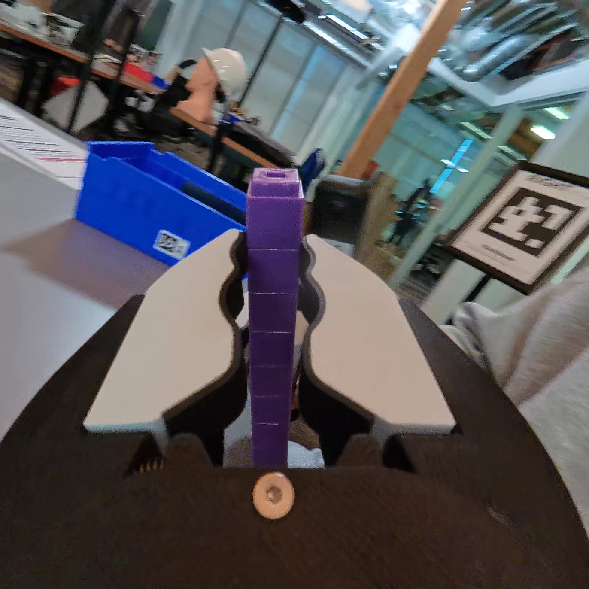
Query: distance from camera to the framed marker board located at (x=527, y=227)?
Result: 33.1 inches.
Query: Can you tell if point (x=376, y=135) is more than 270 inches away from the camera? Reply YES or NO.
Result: NO.
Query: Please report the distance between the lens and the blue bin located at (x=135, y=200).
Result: 16.5 inches.
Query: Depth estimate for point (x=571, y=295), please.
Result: 13.4 inches.
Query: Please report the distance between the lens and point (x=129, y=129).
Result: 163.6 inches.
